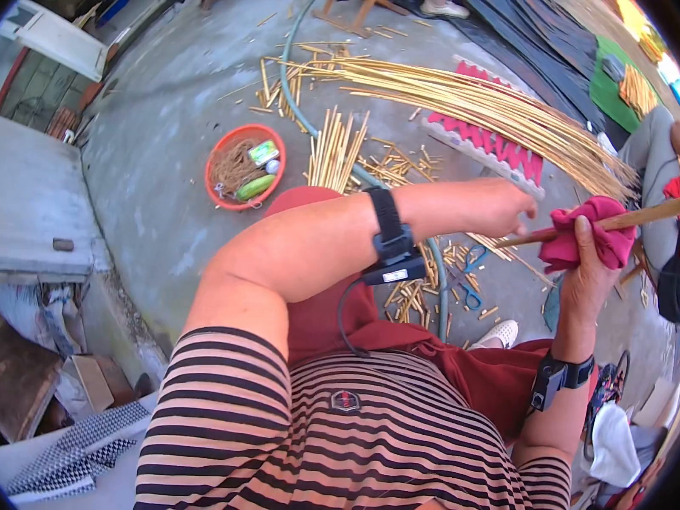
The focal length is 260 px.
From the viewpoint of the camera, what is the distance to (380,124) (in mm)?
742

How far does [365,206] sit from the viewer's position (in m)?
0.225

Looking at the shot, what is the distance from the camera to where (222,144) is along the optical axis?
71.3cm

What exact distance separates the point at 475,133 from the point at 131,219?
4.314 feet

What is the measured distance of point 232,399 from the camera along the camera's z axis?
13.6 centimetres

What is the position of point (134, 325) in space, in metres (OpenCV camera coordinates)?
(-0.827, 0.289, 0.790)

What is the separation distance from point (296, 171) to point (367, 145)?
232mm

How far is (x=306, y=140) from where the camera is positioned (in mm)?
766

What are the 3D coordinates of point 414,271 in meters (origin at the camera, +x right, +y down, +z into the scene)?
(0.079, 0.018, 0.271)

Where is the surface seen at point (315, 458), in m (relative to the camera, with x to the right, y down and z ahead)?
(-0.014, 0.137, 0.136)

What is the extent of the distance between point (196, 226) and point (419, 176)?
76.0 centimetres

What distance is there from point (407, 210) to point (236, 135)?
27.56 inches

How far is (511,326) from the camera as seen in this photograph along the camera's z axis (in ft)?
2.078

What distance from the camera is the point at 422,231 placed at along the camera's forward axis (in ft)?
0.736

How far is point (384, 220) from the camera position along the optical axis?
22.3 cm

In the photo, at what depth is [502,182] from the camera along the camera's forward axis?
0.780ft

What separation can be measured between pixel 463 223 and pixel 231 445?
9.80 inches
